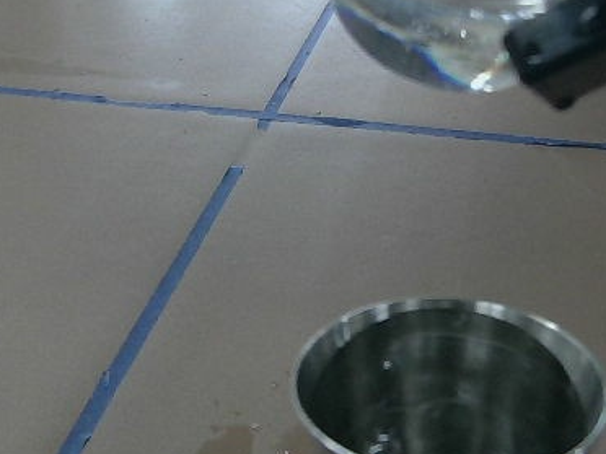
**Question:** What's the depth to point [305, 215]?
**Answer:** about 47.7 cm

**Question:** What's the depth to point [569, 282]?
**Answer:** about 41.5 cm

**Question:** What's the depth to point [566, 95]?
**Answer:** about 14.9 cm

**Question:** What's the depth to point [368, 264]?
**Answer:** about 43.7 cm

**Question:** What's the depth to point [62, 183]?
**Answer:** about 52.1 cm

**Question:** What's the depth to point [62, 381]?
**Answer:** about 38.2 cm

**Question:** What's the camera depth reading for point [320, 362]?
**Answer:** about 12.5 cm

